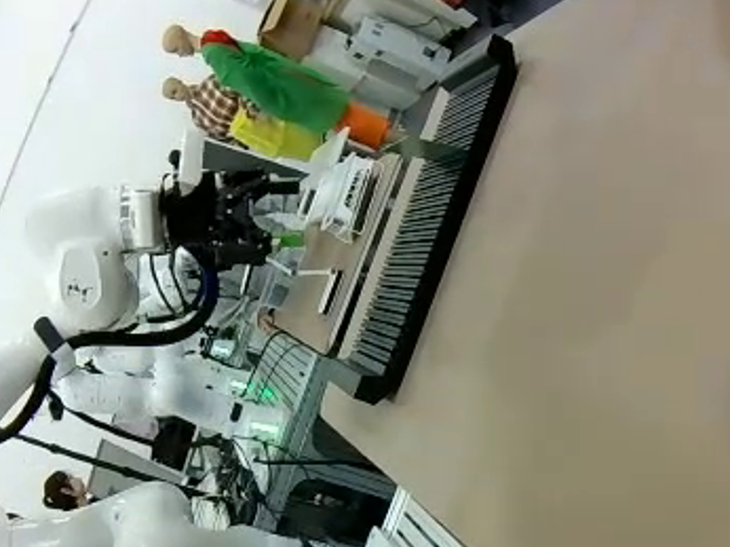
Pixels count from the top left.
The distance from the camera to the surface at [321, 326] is 7.0 ft.
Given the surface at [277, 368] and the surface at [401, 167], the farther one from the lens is the surface at [277, 368].
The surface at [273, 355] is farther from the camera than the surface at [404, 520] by 5.6 ft.
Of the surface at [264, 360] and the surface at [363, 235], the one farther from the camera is the surface at [264, 360].
